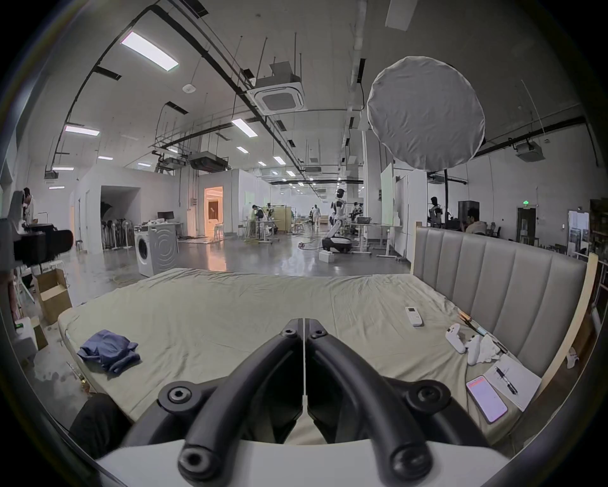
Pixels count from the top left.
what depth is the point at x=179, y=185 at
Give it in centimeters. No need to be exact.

630

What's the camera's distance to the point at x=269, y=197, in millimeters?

7371

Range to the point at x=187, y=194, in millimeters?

6339

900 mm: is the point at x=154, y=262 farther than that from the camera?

Yes

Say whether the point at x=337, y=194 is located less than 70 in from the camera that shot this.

No

